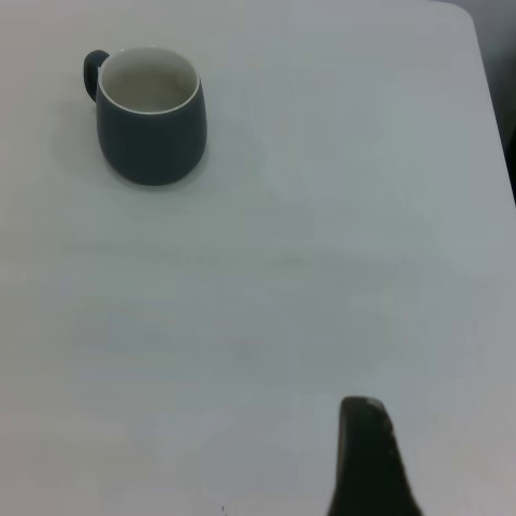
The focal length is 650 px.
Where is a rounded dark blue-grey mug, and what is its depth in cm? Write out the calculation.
Location: (152, 119)
Endpoints: (137, 48), (160, 185)
Size in pixels = √((160 - 137)² + (185 - 48)²) = 139 px
True size ≈ 11.6 cm
Depth = focal length · true size / size in pixels = 650 · 11.6 / 139 = 54.2 cm
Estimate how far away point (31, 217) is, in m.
0.549
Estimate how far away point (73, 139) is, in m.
0.592
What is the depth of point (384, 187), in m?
0.592
